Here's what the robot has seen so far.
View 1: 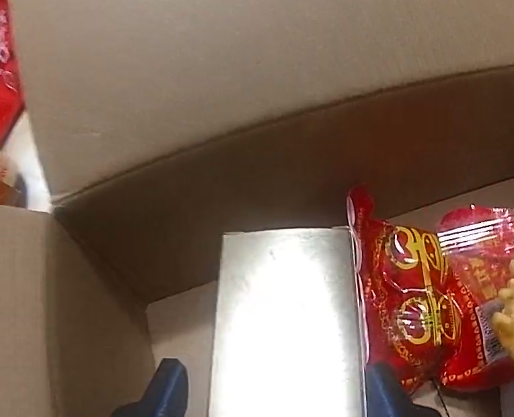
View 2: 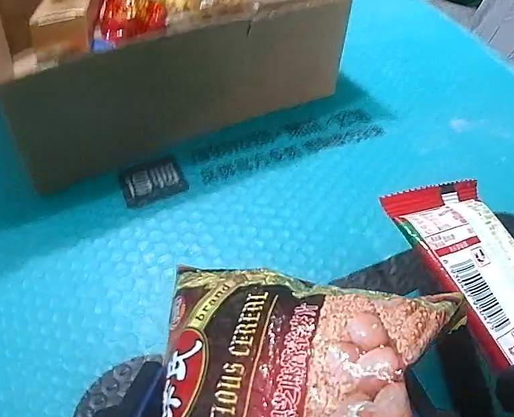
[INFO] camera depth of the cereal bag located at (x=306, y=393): 7.6cm
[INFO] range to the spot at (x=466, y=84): 34.7cm
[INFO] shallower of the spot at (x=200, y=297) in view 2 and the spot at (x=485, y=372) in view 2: The spot at (x=200, y=297) in view 2
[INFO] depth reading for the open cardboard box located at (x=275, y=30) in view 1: 13.8cm
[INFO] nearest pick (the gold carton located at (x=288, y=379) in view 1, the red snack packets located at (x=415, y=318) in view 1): The gold carton
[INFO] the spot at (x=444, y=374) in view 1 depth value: 14.3cm
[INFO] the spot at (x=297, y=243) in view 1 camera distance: 13.4cm
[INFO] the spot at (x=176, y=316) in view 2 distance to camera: 10.8cm
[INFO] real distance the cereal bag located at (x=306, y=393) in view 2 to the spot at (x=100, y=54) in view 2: 18.5cm
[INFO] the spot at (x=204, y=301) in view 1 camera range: 19.8cm
